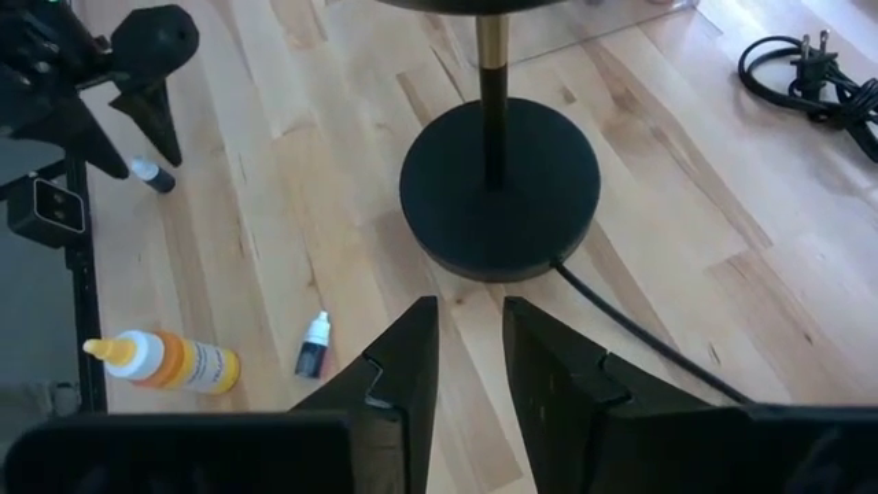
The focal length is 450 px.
the orange bottle forward separation from the gripper tips along the gripper's pointing direction - 126 millimetres
the yellow cap forward separation from the gripper tips along the gripper's pointing direction - 113 millimetres
end effector aim correction toward the orange bottle - Left 177 millimetres, down 100 millimetres
wrist-cam fingertip alignment to the yellow cap - Left 190 millimetres, down 86 millimetres
